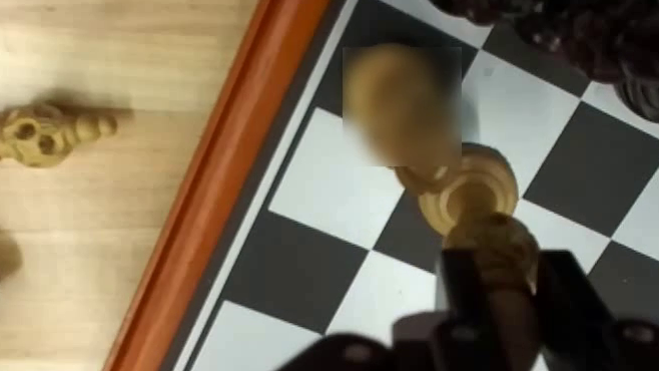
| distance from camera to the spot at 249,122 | 24.0 centimetres. |
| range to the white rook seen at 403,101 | 20.8 centimetres. |
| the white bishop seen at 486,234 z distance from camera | 17.4 centimetres. |
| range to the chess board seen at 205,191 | 25.0 centimetres. |
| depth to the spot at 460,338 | 12.2 centimetres. |
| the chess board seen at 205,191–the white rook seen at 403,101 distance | 7.9 centimetres. |
